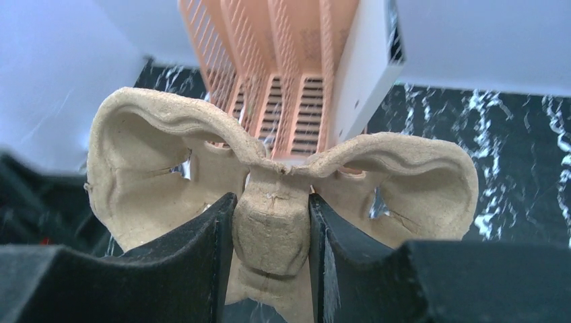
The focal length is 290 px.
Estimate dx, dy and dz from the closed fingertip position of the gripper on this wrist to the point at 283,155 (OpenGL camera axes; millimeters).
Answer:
(2, 36, -458)

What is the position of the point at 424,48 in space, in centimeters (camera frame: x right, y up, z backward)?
(27.1, 22.6, -56.6)

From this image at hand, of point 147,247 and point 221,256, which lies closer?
point 147,247

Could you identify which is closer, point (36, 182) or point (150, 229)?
point (150, 229)

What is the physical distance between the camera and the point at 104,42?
29.03 inches

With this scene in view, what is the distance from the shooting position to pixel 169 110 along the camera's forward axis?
4.90 inches

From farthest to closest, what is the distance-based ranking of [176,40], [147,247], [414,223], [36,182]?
[176,40], [36,182], [414,223], [147,247]

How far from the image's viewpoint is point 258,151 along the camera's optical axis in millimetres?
119

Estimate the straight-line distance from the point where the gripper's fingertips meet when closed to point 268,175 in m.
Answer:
0.03

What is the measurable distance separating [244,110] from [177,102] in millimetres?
573

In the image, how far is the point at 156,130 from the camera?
0.16 meters

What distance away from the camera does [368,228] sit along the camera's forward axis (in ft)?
0.55

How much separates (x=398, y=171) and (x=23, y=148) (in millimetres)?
765

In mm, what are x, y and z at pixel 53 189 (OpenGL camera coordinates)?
(-173, -19, -215)

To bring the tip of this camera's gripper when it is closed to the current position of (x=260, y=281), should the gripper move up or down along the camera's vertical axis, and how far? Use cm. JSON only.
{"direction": "down", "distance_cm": 3.7}

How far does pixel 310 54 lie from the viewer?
0.63 m

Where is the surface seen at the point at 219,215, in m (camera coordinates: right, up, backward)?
(-0.025, -0.019, -0.109)

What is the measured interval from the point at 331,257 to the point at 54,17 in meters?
0.82

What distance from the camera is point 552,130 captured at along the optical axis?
21.55 inches

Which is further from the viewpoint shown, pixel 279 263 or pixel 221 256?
pixel 279 263

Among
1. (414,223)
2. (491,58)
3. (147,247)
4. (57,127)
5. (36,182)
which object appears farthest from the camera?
(57,127)

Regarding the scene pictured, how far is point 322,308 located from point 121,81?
0.90 meters

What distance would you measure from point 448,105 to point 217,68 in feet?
1.64

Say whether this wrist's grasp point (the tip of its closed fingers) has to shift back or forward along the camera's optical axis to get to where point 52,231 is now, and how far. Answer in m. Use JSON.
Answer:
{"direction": "forward", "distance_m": 0.065}

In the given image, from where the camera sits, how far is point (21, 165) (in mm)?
195

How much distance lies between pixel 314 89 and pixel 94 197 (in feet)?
1.93

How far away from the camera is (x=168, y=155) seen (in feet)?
0.56
